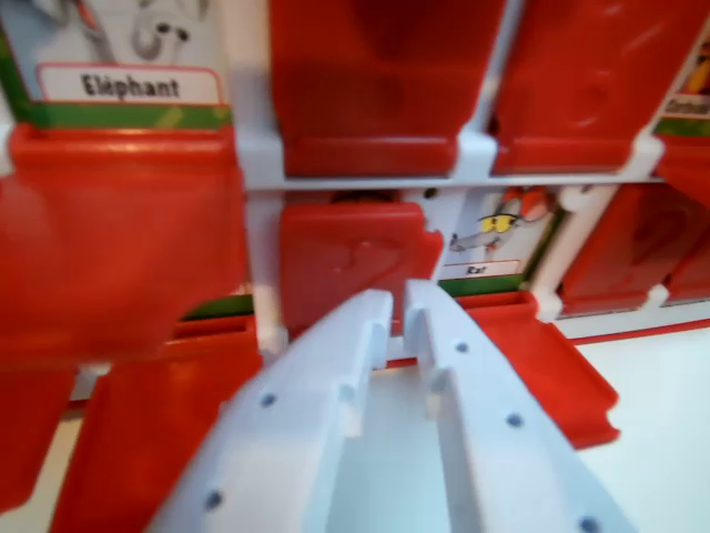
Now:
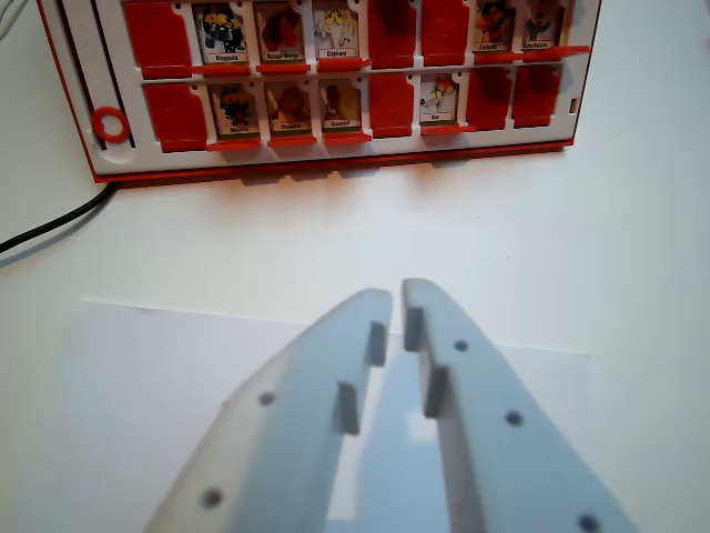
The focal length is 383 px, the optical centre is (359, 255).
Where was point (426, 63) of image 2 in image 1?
[502, 165]
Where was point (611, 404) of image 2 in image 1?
out of view
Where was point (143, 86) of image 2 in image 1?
out of view
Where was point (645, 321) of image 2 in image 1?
out of view
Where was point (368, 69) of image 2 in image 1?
[276, 179]
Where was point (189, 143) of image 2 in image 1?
out of view
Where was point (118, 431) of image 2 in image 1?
out of view
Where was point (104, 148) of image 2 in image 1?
out of view
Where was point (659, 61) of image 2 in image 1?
out of view
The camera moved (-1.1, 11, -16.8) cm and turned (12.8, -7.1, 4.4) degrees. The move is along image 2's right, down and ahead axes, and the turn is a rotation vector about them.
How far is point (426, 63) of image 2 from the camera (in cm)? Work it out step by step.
Match in image 1: (502, 165)
Lens distortion: small
Corrected for the turn = (502, 165) rotated by (-12.8, 7.1, -4.4) degrees = (549, 237)
Parallax in y = 237 - 63 = 174 px
Pixels from centre = 237 - 255 = -18 px
Depth = (focal length × move down - pixels from centre × move ahead) / parallax = (383 × 11 - (-18) × (-16.8)) / 174 = (4213 - 302.4) / 174 = 3910.6 / 174 = 22.5 cm
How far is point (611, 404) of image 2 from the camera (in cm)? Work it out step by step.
Match in image 1: out of view, so can't triangulate
Depth by eye ≈ 21.0 cm
